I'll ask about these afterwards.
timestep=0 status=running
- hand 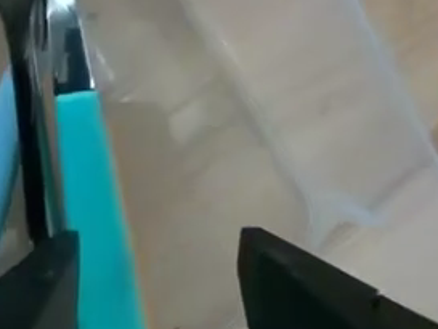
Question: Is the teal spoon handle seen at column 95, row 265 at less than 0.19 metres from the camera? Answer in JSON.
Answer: {"value": true}

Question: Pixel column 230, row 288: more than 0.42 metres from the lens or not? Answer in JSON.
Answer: {"value": false}

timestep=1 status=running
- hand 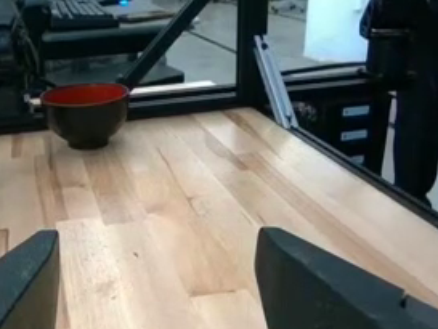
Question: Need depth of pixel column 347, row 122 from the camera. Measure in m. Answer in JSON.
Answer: {"value_m": 0.894}

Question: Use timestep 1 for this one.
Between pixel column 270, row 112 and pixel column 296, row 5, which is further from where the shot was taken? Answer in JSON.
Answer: {"value": "pixel column 296, row 5"}

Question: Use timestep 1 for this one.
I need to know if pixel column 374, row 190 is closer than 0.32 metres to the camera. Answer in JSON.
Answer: {"value": false}

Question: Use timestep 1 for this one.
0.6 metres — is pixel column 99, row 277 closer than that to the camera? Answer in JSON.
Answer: {"value": true}

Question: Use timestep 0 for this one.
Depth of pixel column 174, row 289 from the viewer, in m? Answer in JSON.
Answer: {"value_m": 0.166}

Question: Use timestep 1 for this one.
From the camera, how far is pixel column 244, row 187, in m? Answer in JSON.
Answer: {"value_m": 0.558}

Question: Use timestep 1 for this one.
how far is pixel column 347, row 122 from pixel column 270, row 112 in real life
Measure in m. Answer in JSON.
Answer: {"value_m": 0.156}

